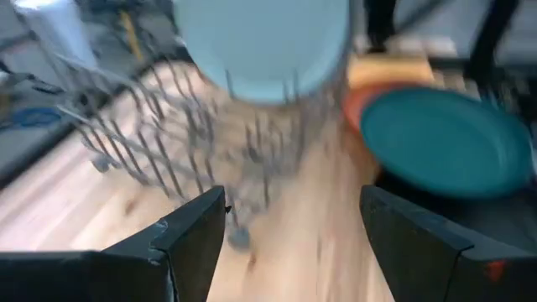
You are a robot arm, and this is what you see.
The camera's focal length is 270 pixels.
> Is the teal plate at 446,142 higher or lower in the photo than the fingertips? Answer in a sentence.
The teal plate at 446,142 is higher in the photo.
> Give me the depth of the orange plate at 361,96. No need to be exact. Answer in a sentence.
The camera is separated from the orange plate at 361,96 by 19 in.
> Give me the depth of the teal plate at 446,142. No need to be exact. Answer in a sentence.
The camera is separated from the teal plate at 446,142 by 14 in.
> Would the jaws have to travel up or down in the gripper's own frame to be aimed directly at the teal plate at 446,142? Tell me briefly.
It's down.
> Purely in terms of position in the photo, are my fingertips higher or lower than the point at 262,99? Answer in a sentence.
The fingertips are lower in the photo.
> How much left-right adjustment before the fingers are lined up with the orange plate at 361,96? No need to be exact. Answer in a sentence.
With respect to the gripper tips, the lateral displacement of the orange plate at 361,96 is 6 in to the right.
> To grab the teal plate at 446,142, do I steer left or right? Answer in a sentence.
To line up with the teal plate at 446,142, the gripper must shift right.
